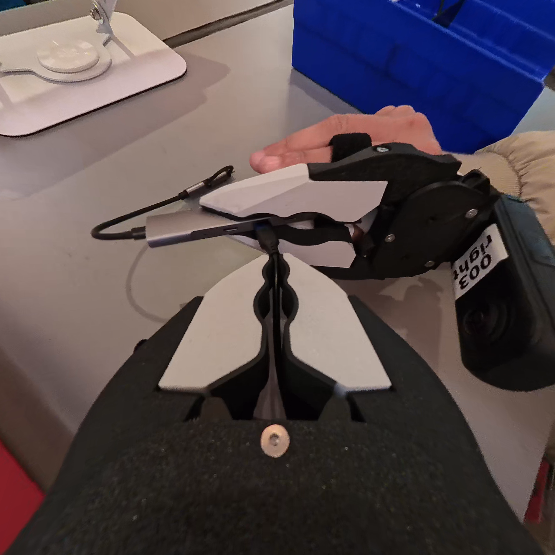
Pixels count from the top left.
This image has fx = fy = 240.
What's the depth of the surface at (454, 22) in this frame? around 13.2 in
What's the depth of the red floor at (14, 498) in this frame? around 5.3 in
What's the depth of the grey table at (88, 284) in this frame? around 7.6 in
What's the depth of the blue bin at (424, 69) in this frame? around 9.5 in
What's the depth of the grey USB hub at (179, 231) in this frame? around 5.1 in
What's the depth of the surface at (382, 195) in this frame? around 4.9 in
